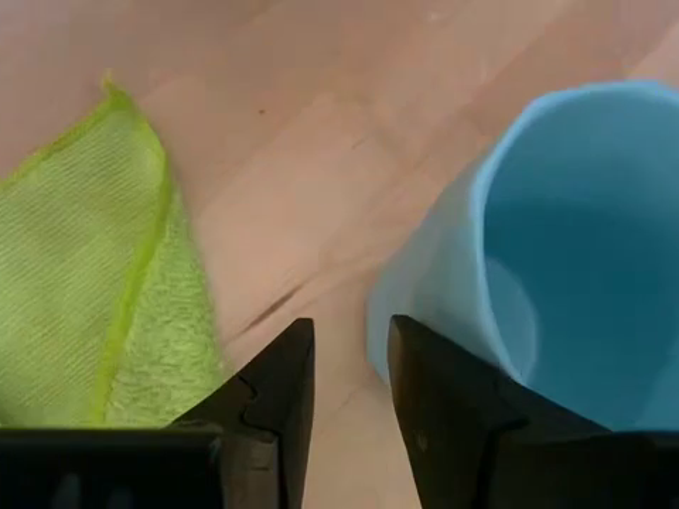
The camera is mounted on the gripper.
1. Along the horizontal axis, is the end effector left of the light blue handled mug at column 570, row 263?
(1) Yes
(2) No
1
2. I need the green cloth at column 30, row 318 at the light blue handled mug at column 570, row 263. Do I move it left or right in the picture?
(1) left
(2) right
2
